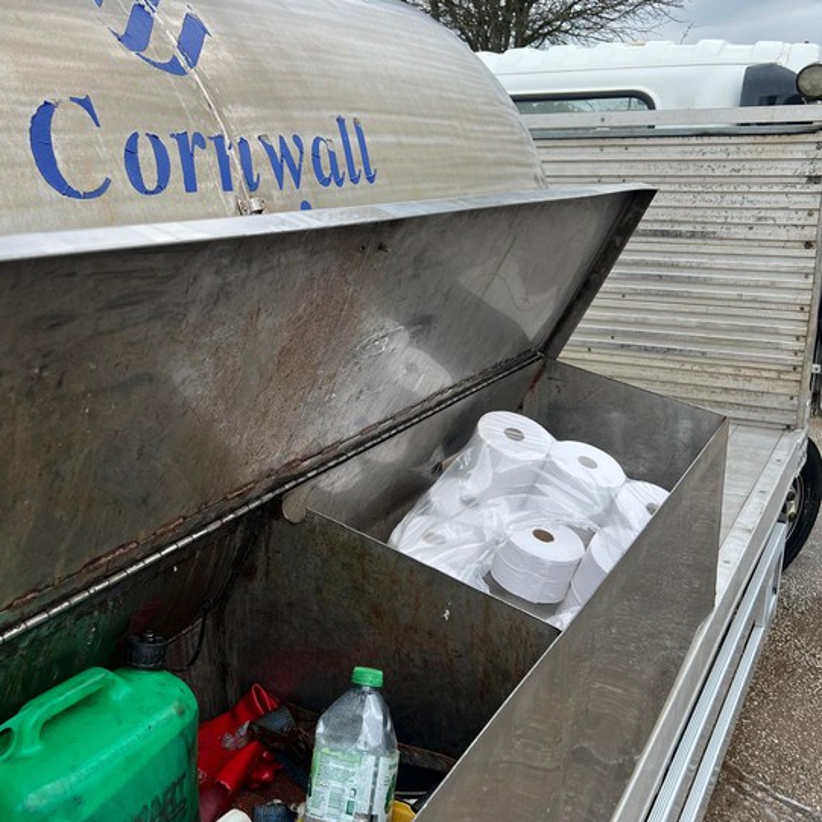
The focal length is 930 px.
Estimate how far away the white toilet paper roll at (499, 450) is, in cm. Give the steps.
Edges: (456, 457), (546, 457)
True span ≈ 23.6 cm
Apparent span = 546 - 456 = 90 px
Depth = focal length * true span / apparent span = 930 * 23.6 / 90 = 243.9 cm
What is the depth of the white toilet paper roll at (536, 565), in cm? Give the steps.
Edges: (490, 564), (580, 564)
True span ≈ 19.6 cm
Apparent span = 580 - 490 = 90 px
Depth = focal length * true span / apparent span = 930 * 19.6 / 90 = 202.5 cm
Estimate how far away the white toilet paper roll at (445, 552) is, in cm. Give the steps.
Edges: (398, 524), (488, 564)
True span ≈ 23.1 cm
Apparent span = sqrt((488 - 398)^2 + (564 - 524)^2) = 98 px
Depth = focal length * true span / apparent span = 930 * 23.1 / 98 = 219.2 cm
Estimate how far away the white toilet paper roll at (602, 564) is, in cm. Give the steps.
Edges: (623, 527), (567, 602)
True span ≈ 20.8 cm
Apparent span = sqrt((623 - 567)^2 + (602 - 527)^2) = 94 px
Depth = focal length * true span / apparent span = 930 * 20.8 / 94 = 205.8 cm
